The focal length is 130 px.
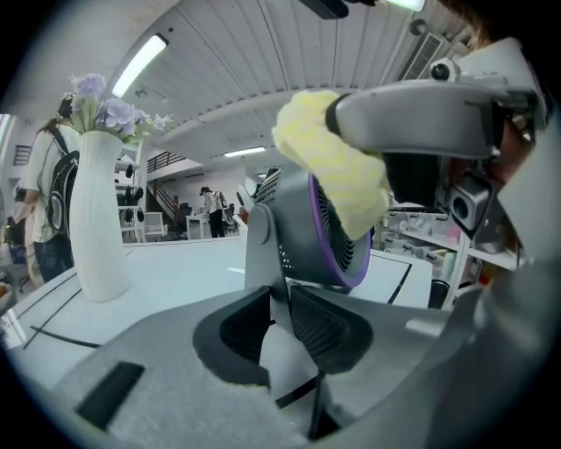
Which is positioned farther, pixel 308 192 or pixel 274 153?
pixel 274 153

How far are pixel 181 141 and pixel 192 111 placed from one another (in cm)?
136.8

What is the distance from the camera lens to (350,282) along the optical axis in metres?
0.10

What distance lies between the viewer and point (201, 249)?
38.4 cm

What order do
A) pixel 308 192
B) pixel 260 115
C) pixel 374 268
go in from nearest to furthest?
pixel 308 192
pixel 374 268
pixel 260 115

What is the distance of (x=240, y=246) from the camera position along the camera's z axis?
0.43m

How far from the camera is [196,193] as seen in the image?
456.0cm

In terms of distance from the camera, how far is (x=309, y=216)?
0.272 ft

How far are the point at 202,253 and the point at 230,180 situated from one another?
15.767 ft

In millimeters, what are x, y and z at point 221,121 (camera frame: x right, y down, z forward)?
(-1361, -2270, 2447)

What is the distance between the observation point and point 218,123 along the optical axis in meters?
2.49

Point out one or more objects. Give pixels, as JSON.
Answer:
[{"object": "tall white vase", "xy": [95, 219]}]

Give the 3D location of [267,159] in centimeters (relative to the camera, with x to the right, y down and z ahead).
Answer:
(-50.9, -236.2, 477.1)

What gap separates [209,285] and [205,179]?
213.39 inches

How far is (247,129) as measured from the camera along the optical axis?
2889 mm

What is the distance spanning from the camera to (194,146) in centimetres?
333.1

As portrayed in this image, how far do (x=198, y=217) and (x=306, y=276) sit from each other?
146.29 inches

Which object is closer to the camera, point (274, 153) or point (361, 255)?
point (361, 255)
